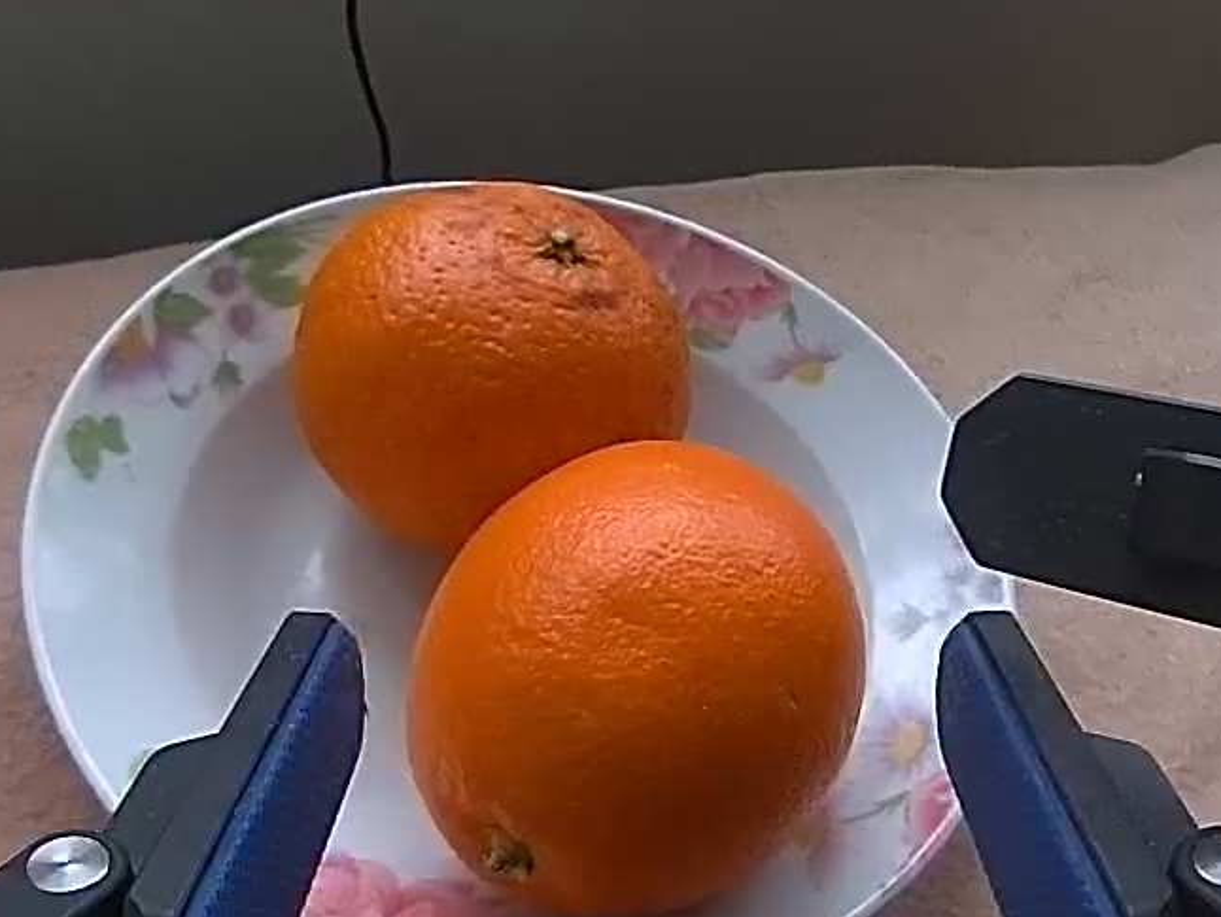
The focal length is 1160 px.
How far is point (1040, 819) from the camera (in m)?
0.081
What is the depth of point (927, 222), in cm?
34.4
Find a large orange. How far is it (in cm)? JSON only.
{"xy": [636, 666], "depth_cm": 13.9}
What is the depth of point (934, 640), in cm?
20.5
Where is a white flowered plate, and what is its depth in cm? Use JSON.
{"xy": [184, 522], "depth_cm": 19.8}
